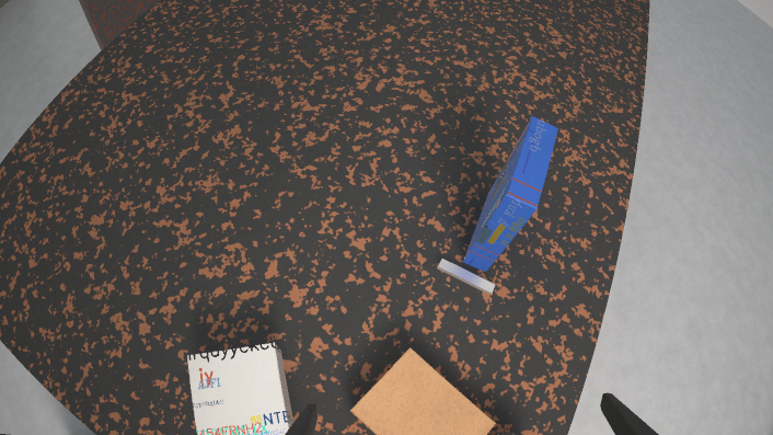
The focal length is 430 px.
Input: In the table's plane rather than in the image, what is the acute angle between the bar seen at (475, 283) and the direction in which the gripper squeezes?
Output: 26 deg.
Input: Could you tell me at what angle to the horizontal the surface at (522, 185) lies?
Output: 0 deg.
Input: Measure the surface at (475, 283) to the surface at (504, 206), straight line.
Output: 13.3 cm.
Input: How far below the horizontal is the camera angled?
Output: 62 deg.
